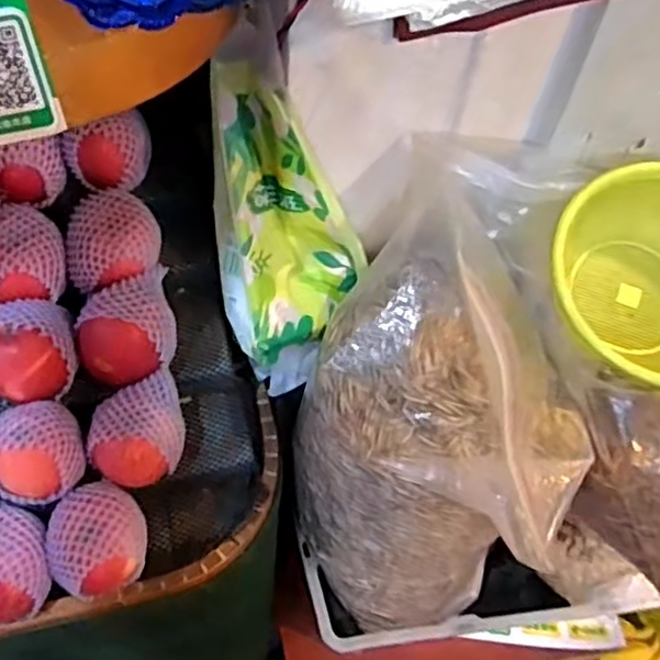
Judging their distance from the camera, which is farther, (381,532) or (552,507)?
(381,532)

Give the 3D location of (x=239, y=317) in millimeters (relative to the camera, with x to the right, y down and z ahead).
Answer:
(-98, -12, 736)

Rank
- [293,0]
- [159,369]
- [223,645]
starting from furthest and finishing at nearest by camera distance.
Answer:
1. [223,645]
2. [159,369]
3. [293,0]

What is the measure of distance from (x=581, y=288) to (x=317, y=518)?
36.4 cm

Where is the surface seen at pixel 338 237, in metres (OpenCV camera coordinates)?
(0.003, -0.093, 0.735)

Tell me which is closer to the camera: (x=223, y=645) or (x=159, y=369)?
(x=159, y=369)

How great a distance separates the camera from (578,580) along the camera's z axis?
0.87 m

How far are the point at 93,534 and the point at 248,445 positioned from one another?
0.604 ft

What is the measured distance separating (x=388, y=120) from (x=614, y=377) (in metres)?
0.32

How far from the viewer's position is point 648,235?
32.50 inches

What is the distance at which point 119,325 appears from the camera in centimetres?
64.8

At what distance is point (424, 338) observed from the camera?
2.259ft

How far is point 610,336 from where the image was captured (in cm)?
75.5

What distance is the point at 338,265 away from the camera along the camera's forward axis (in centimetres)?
76.0

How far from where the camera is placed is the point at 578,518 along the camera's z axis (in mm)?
805

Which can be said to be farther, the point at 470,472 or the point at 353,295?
the point at 353,295

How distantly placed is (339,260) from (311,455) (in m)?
0.20

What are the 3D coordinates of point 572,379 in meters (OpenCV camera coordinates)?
(0.220, 0.048, 0.712)

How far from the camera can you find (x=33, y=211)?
689 millimetres

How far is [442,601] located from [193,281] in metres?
0.47

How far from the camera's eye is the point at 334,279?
2.536ft

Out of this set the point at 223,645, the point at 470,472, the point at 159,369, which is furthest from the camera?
the point at 223,645

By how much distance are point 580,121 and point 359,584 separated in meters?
0.53
